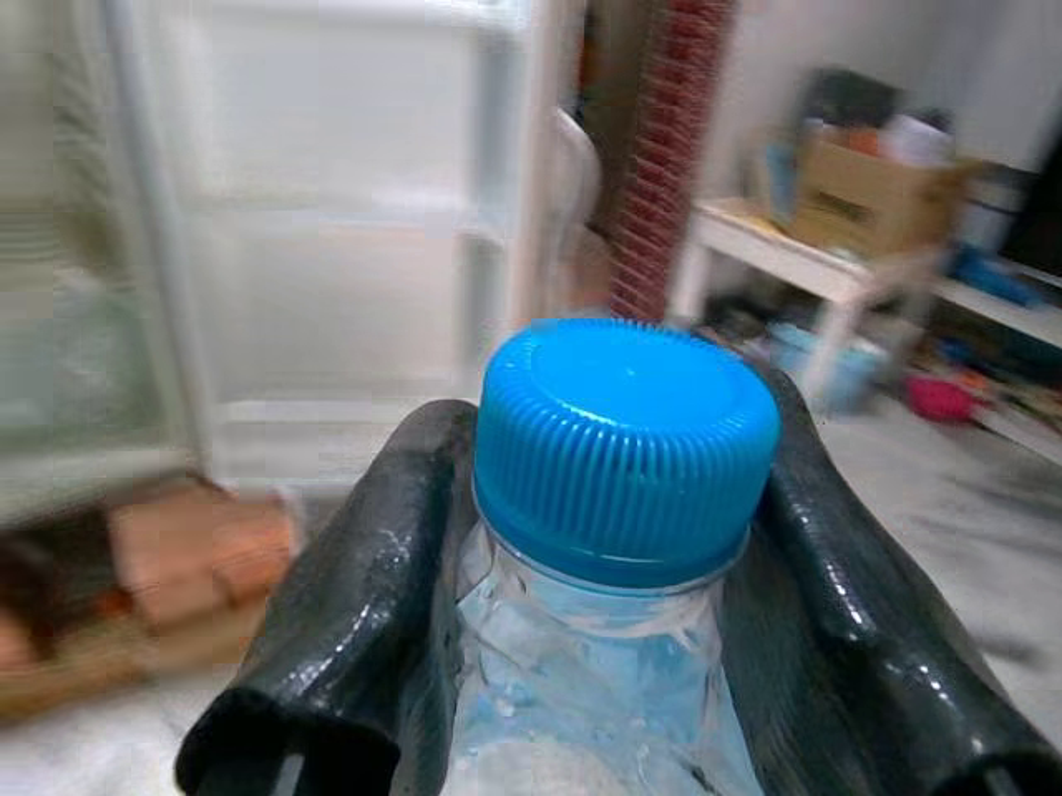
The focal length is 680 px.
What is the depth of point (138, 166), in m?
0.693
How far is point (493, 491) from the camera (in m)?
0.068
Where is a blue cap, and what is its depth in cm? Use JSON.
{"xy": [628, 435], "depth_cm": 6.0}
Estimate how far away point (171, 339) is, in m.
0.800
